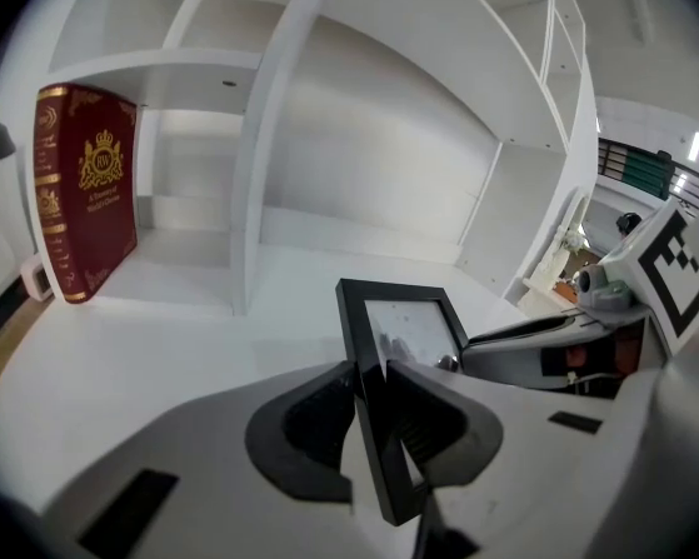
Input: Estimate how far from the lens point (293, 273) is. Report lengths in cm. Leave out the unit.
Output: 32.0
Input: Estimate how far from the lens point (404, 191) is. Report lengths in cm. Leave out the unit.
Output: 49.6
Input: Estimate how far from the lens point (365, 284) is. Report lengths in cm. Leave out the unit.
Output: 14.3
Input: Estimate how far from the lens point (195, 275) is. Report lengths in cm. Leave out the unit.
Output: 23.0
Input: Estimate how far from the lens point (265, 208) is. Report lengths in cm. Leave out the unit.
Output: 36.1
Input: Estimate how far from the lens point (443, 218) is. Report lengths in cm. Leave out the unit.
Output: 58.1
